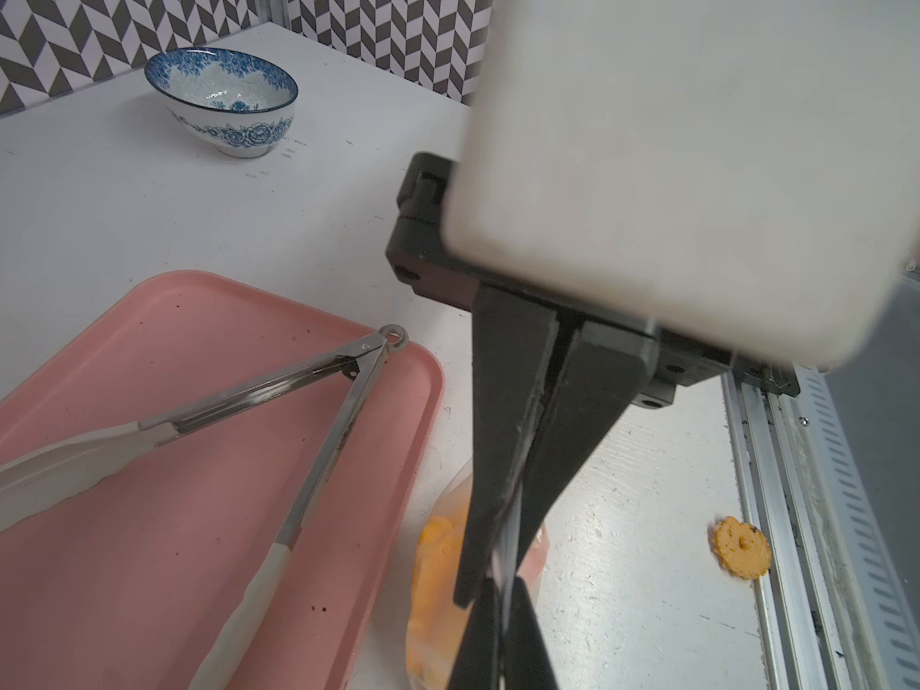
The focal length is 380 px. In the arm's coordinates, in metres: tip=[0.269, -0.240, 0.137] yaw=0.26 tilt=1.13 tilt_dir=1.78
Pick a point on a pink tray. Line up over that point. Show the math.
Pink tray: at (96, 597)
Going straight down, the gripper lands at: (483, 588)
Gap right in the image ≈ -0.166 m
Gap up in the image ≈ 0.012 m (measured in the arm's xy plane; from this camera angle, the point appears below the landing spot)
Image right, in the arm's axes = (cos(yaw), sin(yaw)) = (cos(0.26), sin(0.26)) = (0.966, 0.257)
Image up, in the arm's axes = (-sin(yaw), cos(yaw)) = (-0.257, 0.966)
Move = gap right × image right + gap up × image up = -0.166 × (0.966, 0.257) + 0.012 × (-0.257, 0.966) = (-0.163, -0.031) m
New position = tip + move = (0.269, -0.240) + (-0.163, -0.031) = (0.106, -0.271) m
Length of the move = √((-0.163)² + (-0.031)²) = 0.166 m
Lined up already (within 0.02 m)? 0.166 ≥ 0.02, so no
